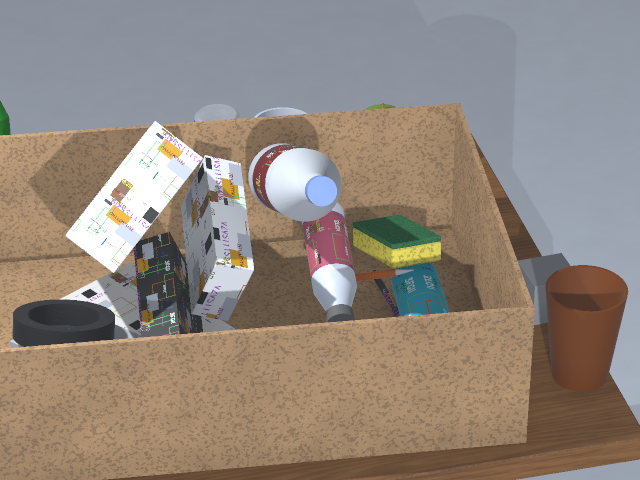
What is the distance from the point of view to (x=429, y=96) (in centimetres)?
445.3

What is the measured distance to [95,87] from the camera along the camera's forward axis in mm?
4484

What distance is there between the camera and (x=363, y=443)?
2248 millimetres

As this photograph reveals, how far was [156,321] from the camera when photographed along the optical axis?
7.460 ft

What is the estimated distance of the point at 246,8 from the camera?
4761 millimetres

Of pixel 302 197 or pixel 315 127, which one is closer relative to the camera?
pixel 302 197

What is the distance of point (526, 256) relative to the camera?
8.380 feet

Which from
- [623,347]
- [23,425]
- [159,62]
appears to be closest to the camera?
[23,425]

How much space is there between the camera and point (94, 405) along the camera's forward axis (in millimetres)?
2175

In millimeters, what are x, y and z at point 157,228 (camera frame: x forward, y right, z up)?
(2542, -187, 13)

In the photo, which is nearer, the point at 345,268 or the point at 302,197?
the point at 302,197

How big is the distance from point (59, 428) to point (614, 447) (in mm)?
570

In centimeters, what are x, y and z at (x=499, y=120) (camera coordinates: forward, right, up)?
(437.5, 35.5, 23.6)

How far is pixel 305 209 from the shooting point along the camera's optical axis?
228.0 centimetres

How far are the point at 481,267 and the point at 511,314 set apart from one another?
24.6 cm

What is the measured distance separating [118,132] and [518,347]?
1.787 feet

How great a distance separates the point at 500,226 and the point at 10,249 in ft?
1.93
